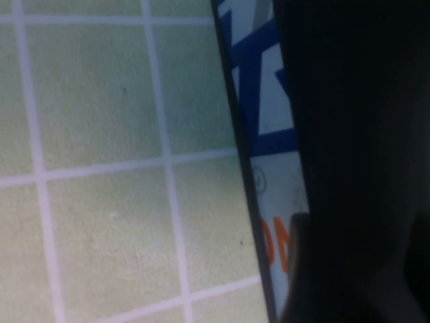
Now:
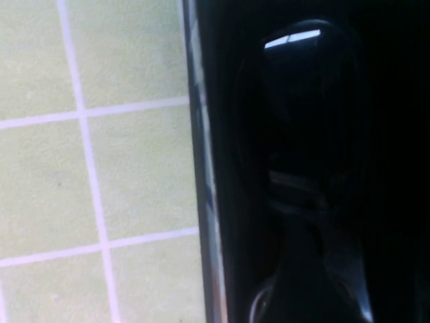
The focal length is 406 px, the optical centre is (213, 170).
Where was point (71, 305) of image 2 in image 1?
[132, 226]
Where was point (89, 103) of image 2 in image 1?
[155, 12]
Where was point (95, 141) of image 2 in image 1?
[160, 50]
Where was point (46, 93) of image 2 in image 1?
out of view
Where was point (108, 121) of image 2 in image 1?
[172, 32]
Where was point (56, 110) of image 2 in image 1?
[122, 13]
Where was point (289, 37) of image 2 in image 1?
out of view
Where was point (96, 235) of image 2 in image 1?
[159, 149]
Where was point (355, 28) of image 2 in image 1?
out of view
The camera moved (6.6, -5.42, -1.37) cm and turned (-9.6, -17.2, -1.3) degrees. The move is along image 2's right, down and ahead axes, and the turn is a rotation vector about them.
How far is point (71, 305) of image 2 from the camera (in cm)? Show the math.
Same point in image 1: (132, 226)
Lens distortion: small
Without the rotation = (132, 226) rotated by (9.6, 17.2, 1.3) degrees = (255, 156)
Parallax in x = 255 − 71 = 184 px
Pixels from centre = 255 − 213 = 42 px
Depth = (focal length × move right − pixels from centre × move ahead) ÷ parallax = (406 × 6.6 − 42 × (-1.37)) ÷ 184 = (2679.6 − (-57.54)) ÷ 184 = 2737.14 ÷ 184 = 14.9 cm
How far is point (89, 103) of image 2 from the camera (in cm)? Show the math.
Same point in image 1: (155, 12)
Lens distortion: small
Without the rotation = (155, 12) rotated by (9.6, 17.2, 1.3) degrees = (283, -74)
Parallax in x = 283 − 89 = 194 px
Pixels from centre = 283 − 213 = 70 px
Depth = (focal length × move right − pixels from centre × move ahead) ÷ parallax = (406 × 6.6 − 70 × (-1.37)) ÷ 194 = (2679.6 − (-95.9)) ÷ 194 = 2775.5 ÷ 194 = 14.3 cm
